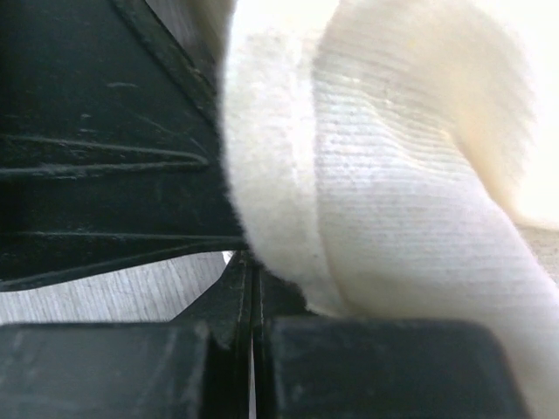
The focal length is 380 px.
Estimate how far from the lens the spot at (0,125) is.
[a] 7 centimetres [b] 3 centimetres [c] 1 centimetre
a
How far does the spot at (65,241) lie from the point of view of this shot?
[a] 13 centimetres [b] 8 centimetres
b
In this picture, how far from the camera is the spot at (107,86)?
[a] 7 centimetres [b] 5 centimetres [c] 11 centimetres [d] 16 centimetres
a
Where along the depth axis is the spot at (114,175), counting from the camera?
[a] 8 centimetres [b] 3 centimetres [c] 5 centimetres
a
Quick one: depth of the spot at (43,282)?
[a] 11 centimetres [b] 7 centimetres [c] 16 centimetres [d] 5 centimetres
b
For the log: distance between the spot at (65,241) and the spot at (107,86)?
[a] 7 centimetres [b] 2 centimetres [c] 4 centimetres [d] 1 centimetre
c
